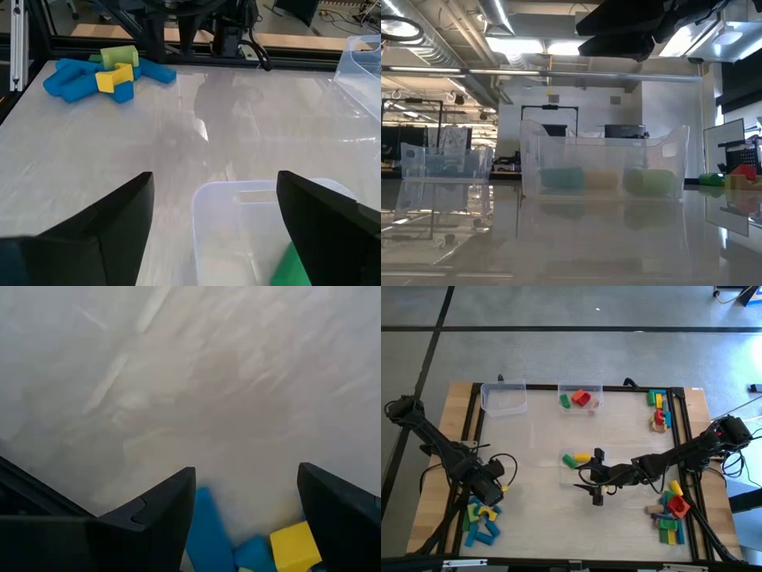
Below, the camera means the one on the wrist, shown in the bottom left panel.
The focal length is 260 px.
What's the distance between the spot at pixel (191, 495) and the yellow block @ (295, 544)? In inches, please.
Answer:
4.5 in
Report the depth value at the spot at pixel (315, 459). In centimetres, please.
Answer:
17.7 cm
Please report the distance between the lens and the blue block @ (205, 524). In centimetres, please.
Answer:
18.0 cm
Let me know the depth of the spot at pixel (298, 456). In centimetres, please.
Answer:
17.8 cm
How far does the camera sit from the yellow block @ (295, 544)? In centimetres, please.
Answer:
16.5 cm
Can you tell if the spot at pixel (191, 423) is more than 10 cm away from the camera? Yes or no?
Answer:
yes
